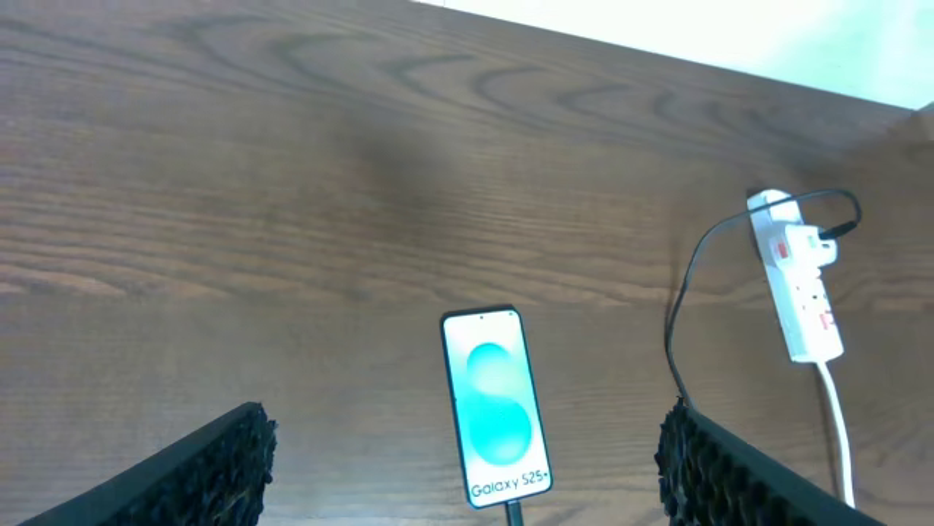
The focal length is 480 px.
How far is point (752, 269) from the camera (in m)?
0.561
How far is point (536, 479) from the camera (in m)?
0.397
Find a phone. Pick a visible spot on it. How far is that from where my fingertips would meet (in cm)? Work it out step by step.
Where the fingertips would meet: pixel (466, 431), depth: about 9.5 cm
Phone: pixel (493, 402), depth: about 40.5 cm
Ahead = object depth - fingertip depth = 40.5 - 9.5 = 31.0 cm
Right of the fingertips: about 2.1 cm
Down from the fingertips: about 8.5 cm
Total distance = sqrt(ahead^2 + right^2 + down^2) = sqrt(31.0^2 + 2.1^2 + 8.5^2) = 32.2 cm
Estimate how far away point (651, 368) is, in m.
0.474
